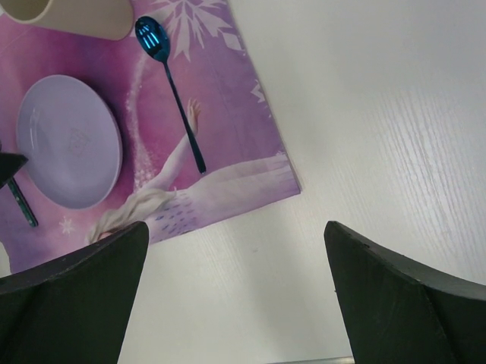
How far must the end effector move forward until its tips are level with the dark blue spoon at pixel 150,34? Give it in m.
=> 0.295 m
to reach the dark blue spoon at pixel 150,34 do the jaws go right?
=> No
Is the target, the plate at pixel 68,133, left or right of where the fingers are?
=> Left
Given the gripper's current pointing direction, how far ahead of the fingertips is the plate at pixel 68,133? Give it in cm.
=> 27.5 cm
